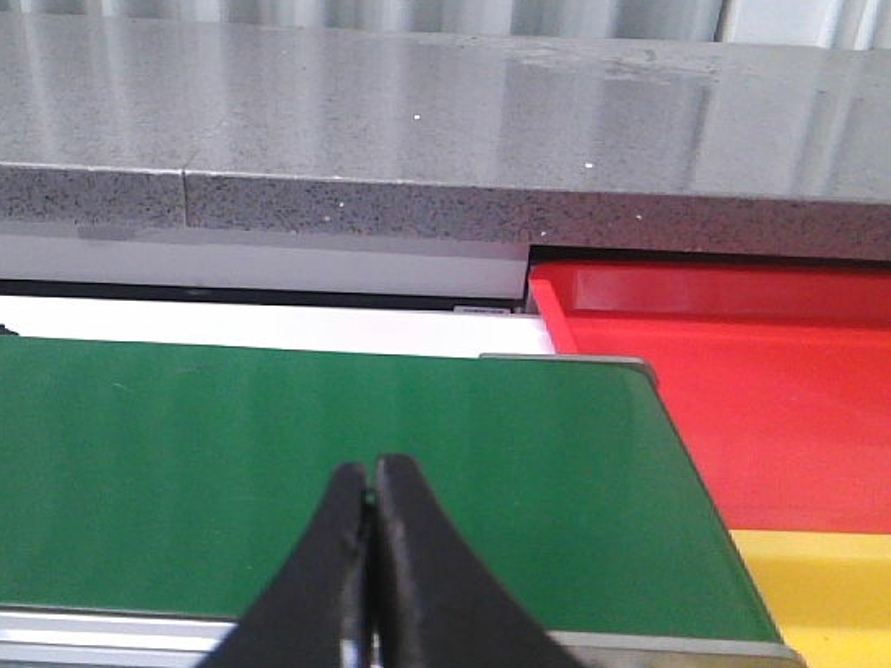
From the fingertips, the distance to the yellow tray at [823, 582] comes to 27.5 centimeters.
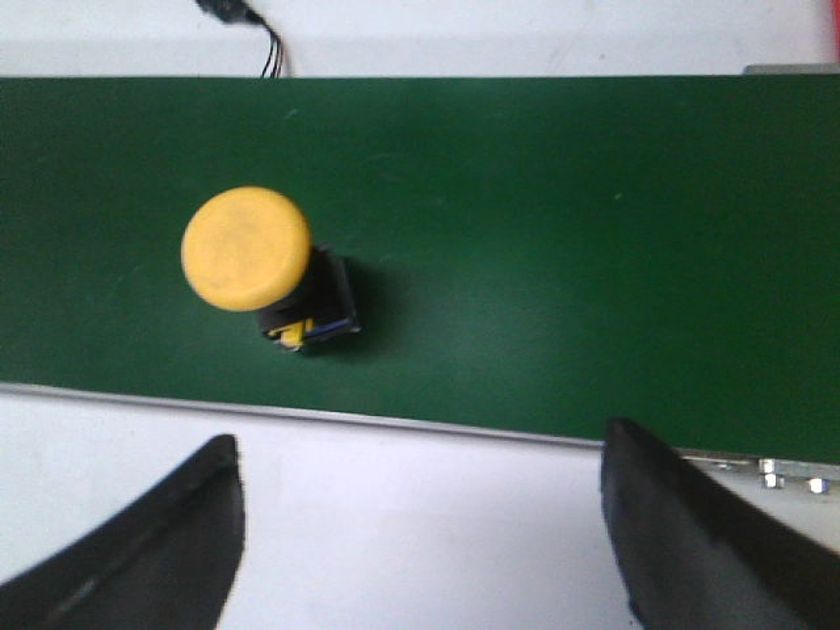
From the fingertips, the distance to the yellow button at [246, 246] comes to 9.6 centimeters.
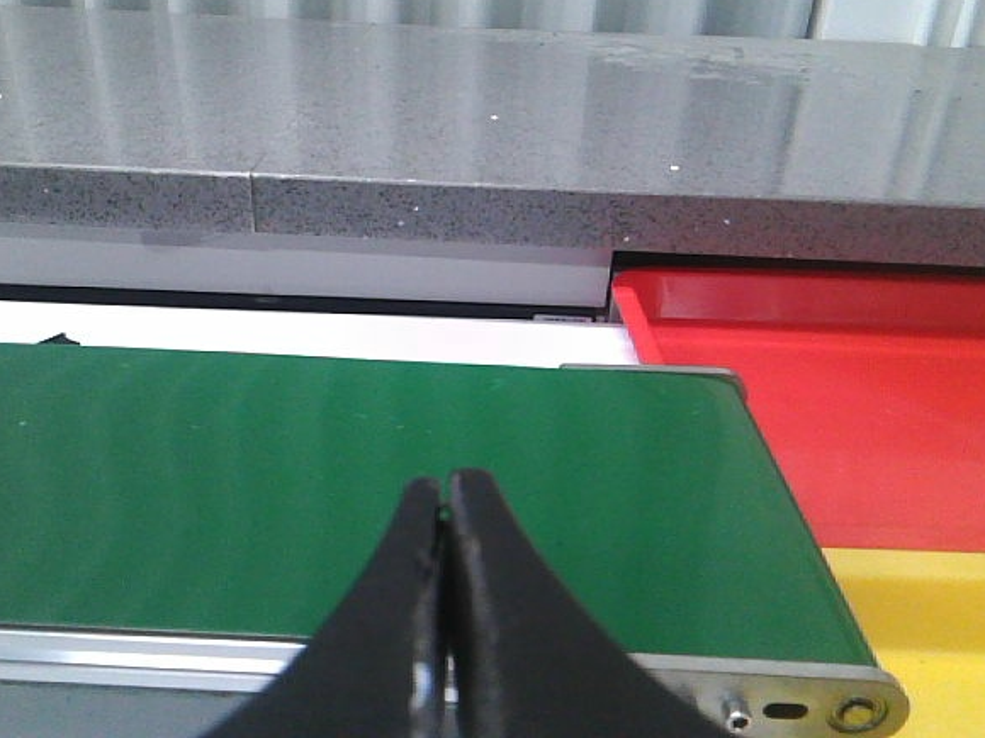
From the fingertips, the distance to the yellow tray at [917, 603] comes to 27.5 centimeters.
